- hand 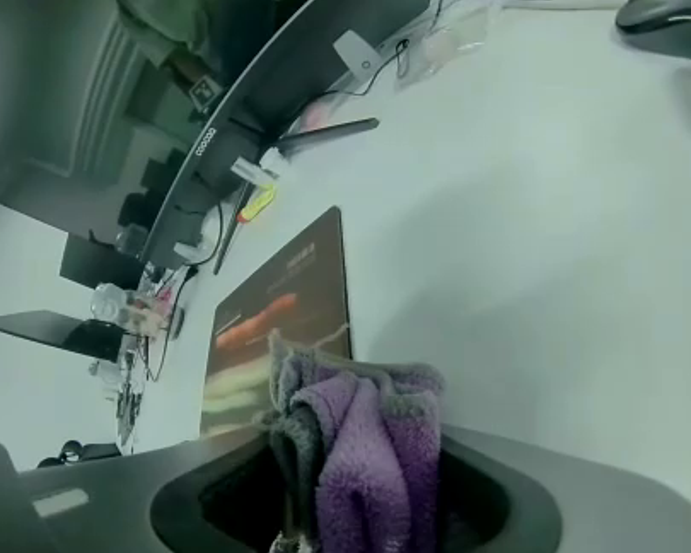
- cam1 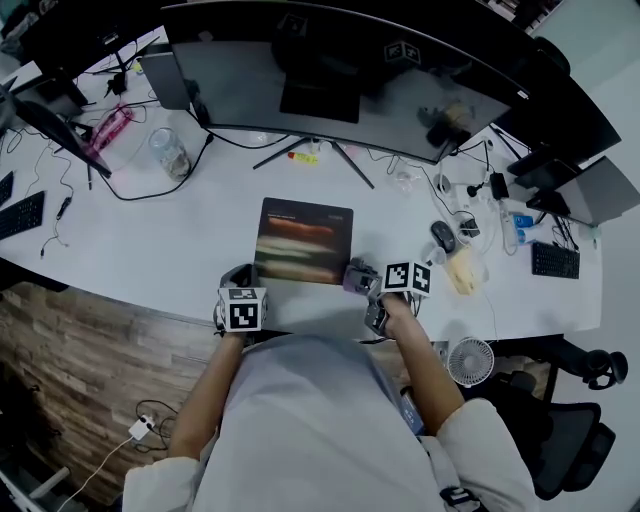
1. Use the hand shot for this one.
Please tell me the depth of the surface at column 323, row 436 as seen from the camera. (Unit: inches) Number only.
3
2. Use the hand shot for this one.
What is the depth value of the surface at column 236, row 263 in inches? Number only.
14
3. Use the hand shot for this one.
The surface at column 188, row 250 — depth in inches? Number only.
23
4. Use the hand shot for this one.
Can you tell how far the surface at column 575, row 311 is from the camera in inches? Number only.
3
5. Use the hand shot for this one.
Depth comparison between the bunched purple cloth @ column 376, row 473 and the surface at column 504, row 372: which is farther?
surface at column 504, row 372
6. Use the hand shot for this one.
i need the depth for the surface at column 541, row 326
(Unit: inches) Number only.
3
